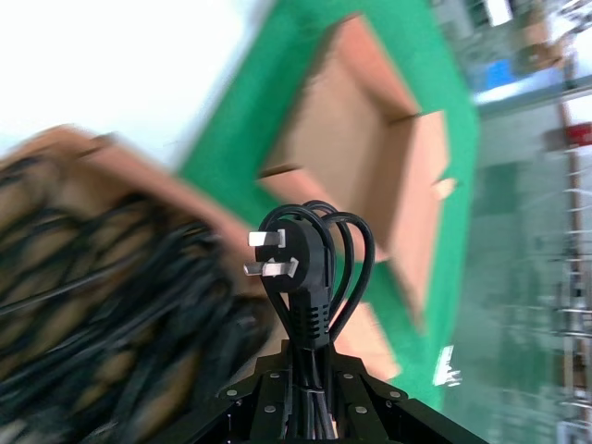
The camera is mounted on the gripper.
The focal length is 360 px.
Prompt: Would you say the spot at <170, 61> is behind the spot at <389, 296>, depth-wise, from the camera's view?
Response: No.

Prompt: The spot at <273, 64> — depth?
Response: About 390 millimetres.

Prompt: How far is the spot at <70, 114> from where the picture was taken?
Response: It's roughly 252 millimetres from the lens.

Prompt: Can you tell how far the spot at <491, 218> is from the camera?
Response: 3064 millimetres from the camera.

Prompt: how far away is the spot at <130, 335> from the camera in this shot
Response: Roughly 234 millimetres.

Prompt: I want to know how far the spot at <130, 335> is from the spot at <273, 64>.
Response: Around 302 millimetres.

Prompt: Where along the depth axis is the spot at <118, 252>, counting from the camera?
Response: I'd estimate 258 millimetres.

